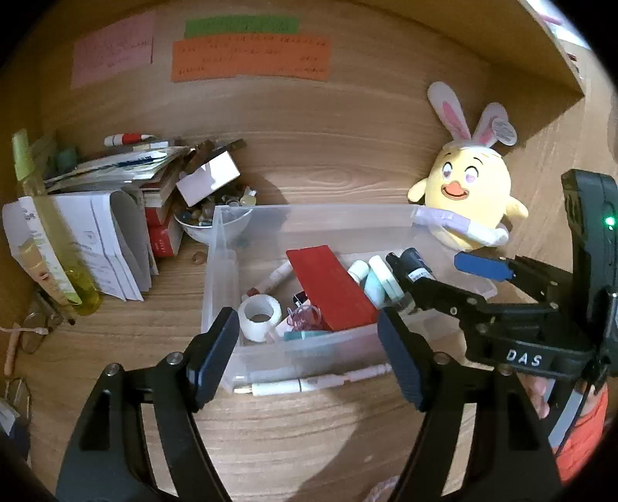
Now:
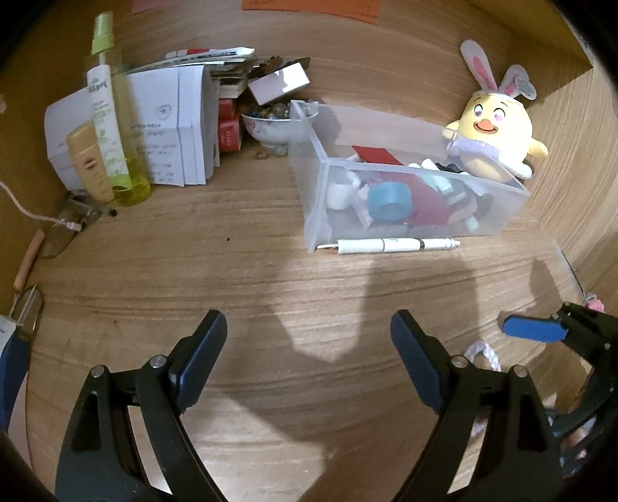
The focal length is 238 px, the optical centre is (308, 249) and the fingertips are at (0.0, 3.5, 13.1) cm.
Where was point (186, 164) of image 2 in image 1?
[122, 283]
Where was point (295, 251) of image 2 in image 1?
[217, 389]
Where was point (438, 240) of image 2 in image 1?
[368, 369]
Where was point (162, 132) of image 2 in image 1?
[94, 254]
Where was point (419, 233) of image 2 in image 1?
[347, 365]
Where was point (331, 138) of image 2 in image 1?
[266, 239]
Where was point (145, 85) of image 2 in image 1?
[69, 210]
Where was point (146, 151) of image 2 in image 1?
[88, 265]
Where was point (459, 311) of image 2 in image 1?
[380, 444]
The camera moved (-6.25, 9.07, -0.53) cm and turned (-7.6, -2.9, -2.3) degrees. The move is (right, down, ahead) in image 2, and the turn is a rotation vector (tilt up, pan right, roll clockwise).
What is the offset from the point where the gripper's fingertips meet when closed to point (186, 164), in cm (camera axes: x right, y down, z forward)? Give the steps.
Same point in image 1: (122, 283)
Lens distortion: too large to triangulate
Depth by eye ~ 21.4 cm
Right of the camera ~ -12.8 cm
Down from the camera ~ -8.9 cm
Offset = (right, down, depth) - fingertips = (-12.8, -8.9, 21.4) - (0.0, 3.5, 13.1) = (-12.8, -12.4, 8.3) cm
Between the fingers? no
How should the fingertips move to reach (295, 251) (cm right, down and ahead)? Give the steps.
Same point in image 1: (217, 389)
Lens distortion: too large to triangulate
Depth by eye ~ 18.6 cm
Right of the camera = (x - centre x) * depth / focal length = (295 - 308) * 18.6 / 238 = -1.0 cm
Down from the camera = (y - centre y) * depth / focal length = (251 - 249) * 18.6 / 238 = 0.2 cm
Offset = (right, down, depth) - fingertips = (-1.0, 0.2, 18.6) - (0.0, 3.5, 13.1) = (-1.0, -3.3, 5.5) cm
Between the fingers? no
